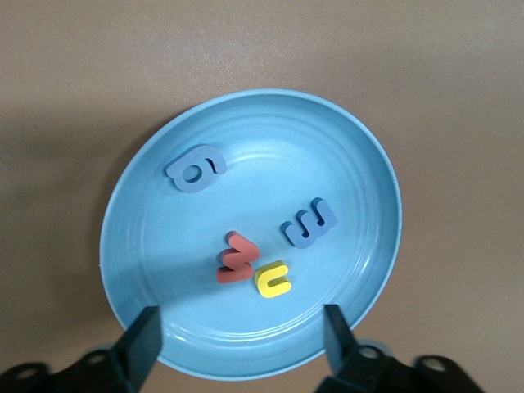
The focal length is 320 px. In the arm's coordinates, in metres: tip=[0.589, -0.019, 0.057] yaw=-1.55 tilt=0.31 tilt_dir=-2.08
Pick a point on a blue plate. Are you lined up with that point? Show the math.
Blue plate: pixel (293, 149)
Spot straight below the gripper: (225, 267)
Offset right in the image ≈ 0.049 m
Offset up in the image ≈ 0.076 m
Image right, in the arm's axes = (cos(yaw), sin(yaw)) = (cos(-1.55), sin(-1.55)) = (0.021, -1.000)
Image up, in the arm's axes = (-sin(yaw), cos(yaw)) = (1.000, 0.021)
Move = offset right · image right + offset up · image up = 0.049 · (0.021, -1.000) + 0.076 · (1.000, 0.021) = (0.077, -0.047) m
Goal = tip + move = (0.589, -0.019) + (0.077, -0.047) = (0.666, -0.066) m
Distance to move = √(0.077² + (-0.047)²) = 0.090 m
Lined up (within 0.02 m)? 0.090 ≥ 0.02, so no
